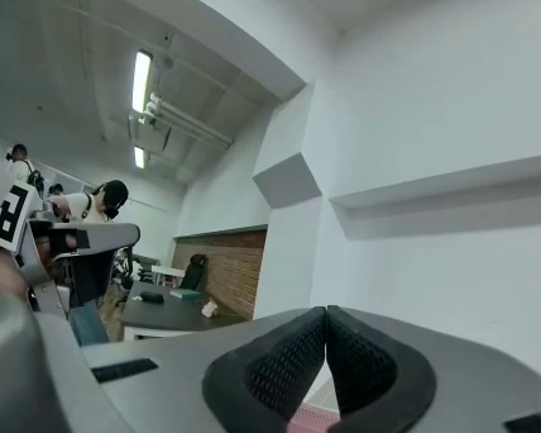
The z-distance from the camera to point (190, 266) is 2.7 meters.
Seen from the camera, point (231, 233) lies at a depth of 2.1 meters.
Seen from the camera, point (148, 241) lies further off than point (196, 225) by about 2.4 meters.
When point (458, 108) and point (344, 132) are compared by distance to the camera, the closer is point (458, 108).
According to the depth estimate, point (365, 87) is 0.8 meters from the camera.
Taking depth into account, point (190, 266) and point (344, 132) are 2.6 meters apart.
